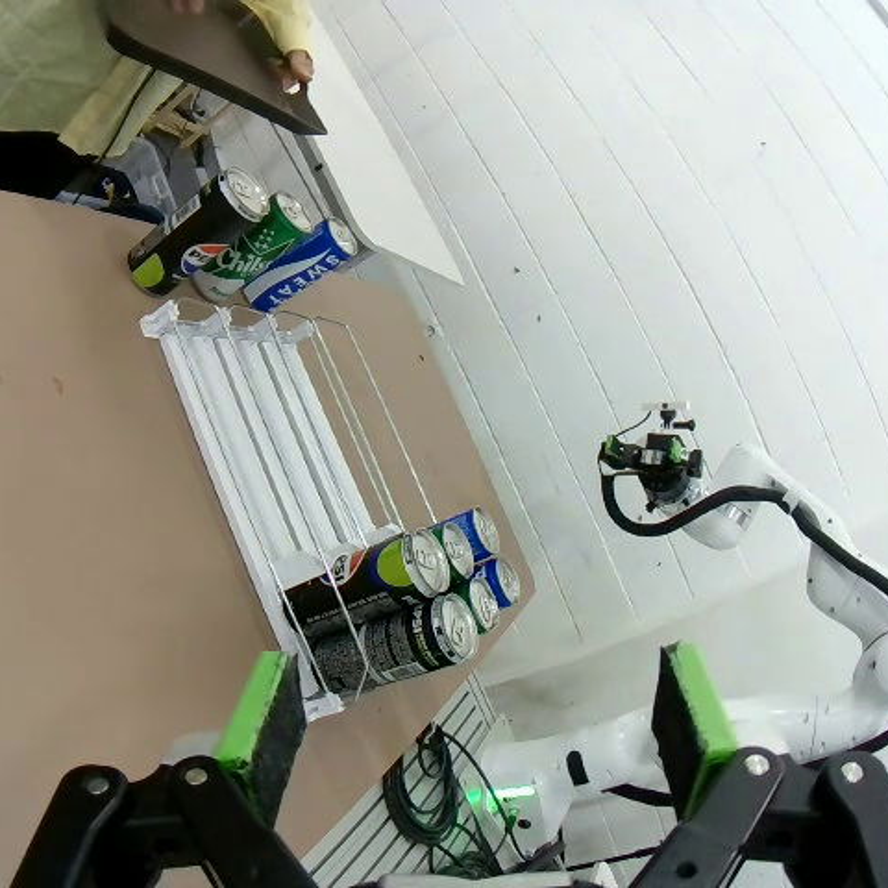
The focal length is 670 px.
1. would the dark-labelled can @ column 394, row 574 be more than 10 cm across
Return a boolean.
False
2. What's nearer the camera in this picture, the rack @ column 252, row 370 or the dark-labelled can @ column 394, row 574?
dark-labelled can
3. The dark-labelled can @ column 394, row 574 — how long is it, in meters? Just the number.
0.13
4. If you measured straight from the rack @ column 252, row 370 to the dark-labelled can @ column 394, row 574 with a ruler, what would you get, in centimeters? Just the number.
29
